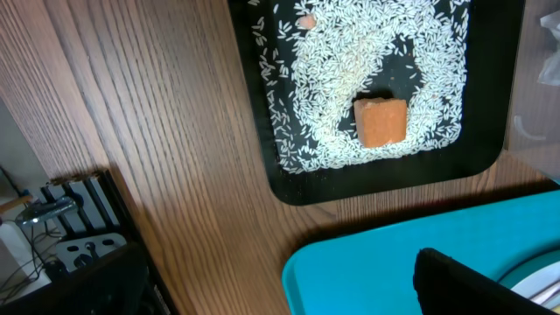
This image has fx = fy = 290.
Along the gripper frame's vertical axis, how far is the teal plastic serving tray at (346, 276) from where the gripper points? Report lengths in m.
down by 0.192 metres
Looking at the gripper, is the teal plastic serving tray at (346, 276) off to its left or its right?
right
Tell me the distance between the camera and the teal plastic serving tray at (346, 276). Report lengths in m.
0.325 metres
